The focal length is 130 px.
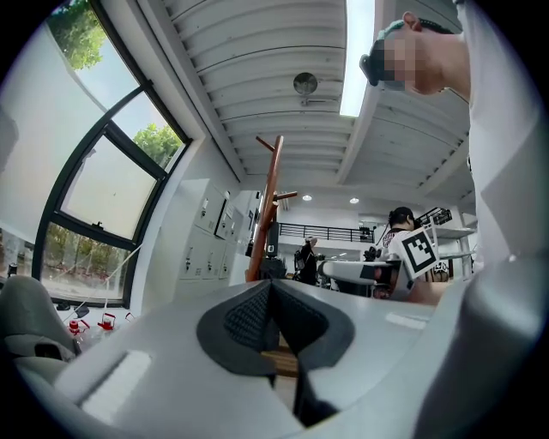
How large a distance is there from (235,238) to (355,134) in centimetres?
208.6

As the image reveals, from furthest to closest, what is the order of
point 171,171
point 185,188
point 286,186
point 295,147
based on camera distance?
point 286,186, point 295,147, point 171,171, point 185,188

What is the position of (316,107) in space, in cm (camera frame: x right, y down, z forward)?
(49.4, -131.0, 120.8)

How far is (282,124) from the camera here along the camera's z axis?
151.1cm

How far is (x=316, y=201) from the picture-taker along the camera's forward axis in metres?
4.742

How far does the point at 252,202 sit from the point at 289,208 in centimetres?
207.7

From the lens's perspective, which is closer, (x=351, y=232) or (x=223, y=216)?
(x=223, y=216)

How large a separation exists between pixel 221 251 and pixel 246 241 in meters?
2.052

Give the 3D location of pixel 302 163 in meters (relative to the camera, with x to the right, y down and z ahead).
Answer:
(0.492, -0.965, 2.126)

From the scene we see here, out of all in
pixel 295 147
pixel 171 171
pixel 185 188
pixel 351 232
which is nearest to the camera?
pixel 185 188

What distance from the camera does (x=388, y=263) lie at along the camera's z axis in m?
0.143

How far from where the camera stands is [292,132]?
160.6 centimetres

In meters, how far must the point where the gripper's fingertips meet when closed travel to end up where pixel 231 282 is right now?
1.887

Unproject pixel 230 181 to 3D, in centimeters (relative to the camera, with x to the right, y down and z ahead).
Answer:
(-79.9, -68.2, 224.8)

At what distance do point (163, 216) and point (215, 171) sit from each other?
1.039 meters

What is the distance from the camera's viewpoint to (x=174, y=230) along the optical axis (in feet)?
3.147

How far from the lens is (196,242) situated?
1003mm

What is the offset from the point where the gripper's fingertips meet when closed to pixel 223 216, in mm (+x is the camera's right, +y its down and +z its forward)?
(-556, -76, 1238)

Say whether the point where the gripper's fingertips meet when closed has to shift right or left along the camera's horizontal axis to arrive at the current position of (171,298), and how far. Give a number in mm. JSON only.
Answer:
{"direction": "left", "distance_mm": 789}

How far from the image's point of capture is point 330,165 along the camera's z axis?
2.088 meters

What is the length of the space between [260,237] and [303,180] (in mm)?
2191

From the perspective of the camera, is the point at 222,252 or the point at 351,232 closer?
the point at 222,252

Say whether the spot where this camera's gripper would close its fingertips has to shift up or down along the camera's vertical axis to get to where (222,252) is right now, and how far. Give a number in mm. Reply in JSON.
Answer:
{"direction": "down", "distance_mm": 346}

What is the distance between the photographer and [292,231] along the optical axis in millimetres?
5364

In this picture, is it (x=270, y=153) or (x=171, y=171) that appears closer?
(x=171, y=171)

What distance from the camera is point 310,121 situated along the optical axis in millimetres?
1404

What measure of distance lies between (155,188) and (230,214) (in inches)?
36.45
